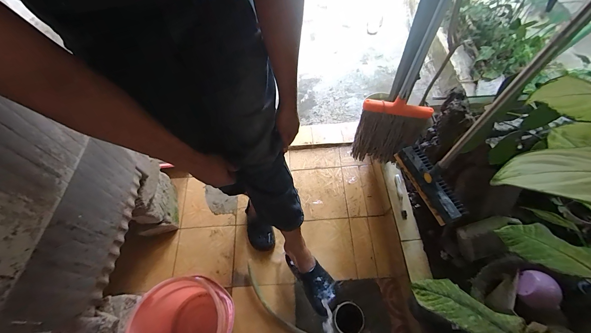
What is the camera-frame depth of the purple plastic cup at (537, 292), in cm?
66.8
